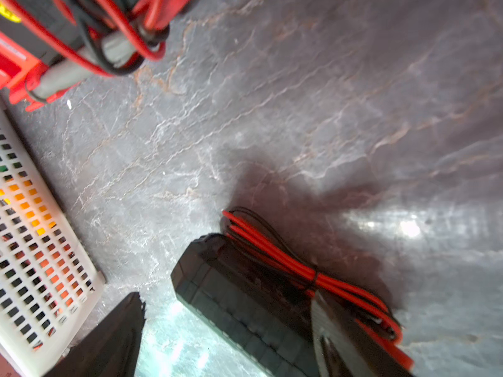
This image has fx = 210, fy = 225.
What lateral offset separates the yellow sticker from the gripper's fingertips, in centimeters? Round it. left by 10
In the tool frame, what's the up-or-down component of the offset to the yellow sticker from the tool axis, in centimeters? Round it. up by 11
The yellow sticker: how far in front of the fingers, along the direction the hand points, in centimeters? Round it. 5
